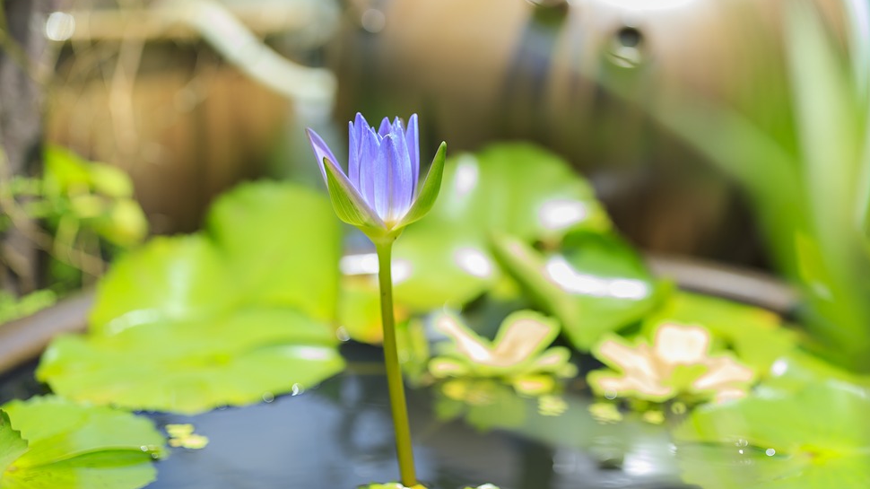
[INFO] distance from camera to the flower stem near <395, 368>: 24.7 inches.
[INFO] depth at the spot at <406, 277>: 36.5 inches.
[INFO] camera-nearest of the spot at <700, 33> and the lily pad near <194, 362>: The lily pad near <194, 362>.
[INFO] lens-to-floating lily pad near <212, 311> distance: 35.1 inches.
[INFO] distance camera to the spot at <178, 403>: 30.0 inches.
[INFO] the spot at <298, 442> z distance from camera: 29.4 inches.
